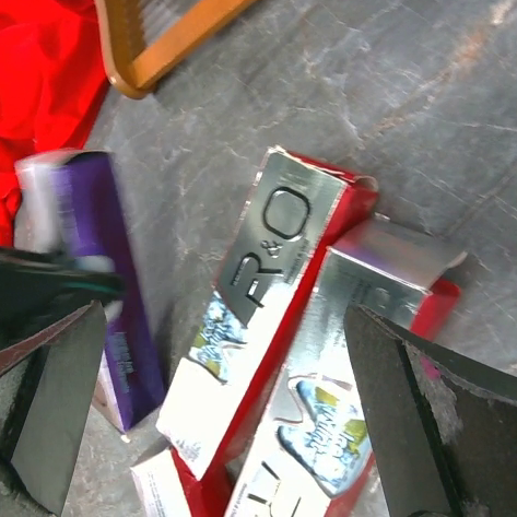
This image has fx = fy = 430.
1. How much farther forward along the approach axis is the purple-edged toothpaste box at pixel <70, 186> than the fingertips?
About 103 millimetres
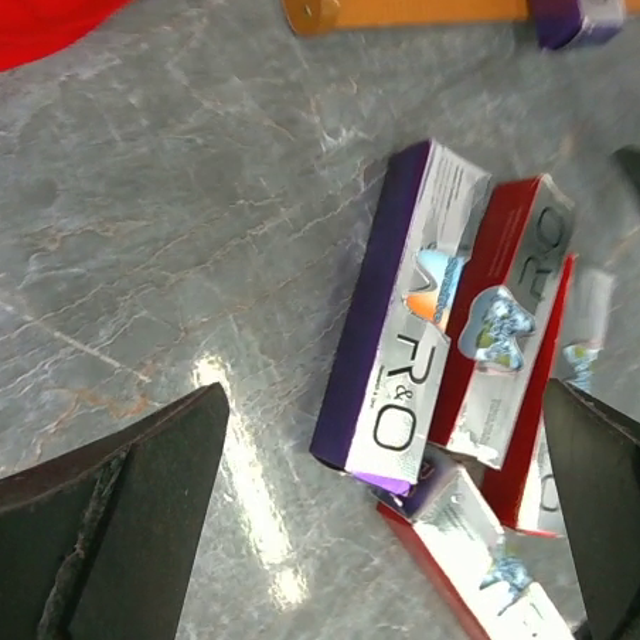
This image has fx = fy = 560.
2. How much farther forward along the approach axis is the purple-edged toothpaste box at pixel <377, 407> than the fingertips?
About 72 millimetres
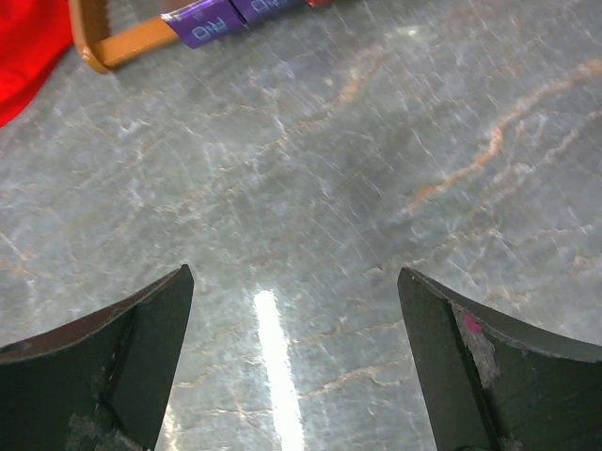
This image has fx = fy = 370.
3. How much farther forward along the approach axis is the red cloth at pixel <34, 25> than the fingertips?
About 308 millimetres
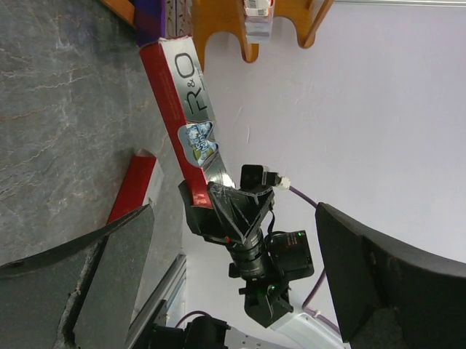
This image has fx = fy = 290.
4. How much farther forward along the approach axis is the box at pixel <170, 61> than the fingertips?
About 183 millimetres
